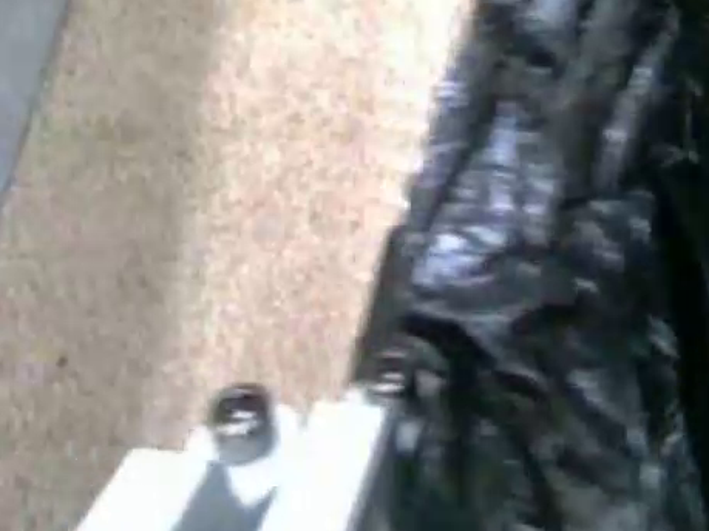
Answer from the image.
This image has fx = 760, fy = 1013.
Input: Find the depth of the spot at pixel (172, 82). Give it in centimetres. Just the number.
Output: 43.0
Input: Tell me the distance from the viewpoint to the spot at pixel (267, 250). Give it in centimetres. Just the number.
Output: 39.1
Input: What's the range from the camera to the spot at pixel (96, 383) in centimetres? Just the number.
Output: 39.8
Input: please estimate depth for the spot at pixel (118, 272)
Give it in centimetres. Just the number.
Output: 41.0
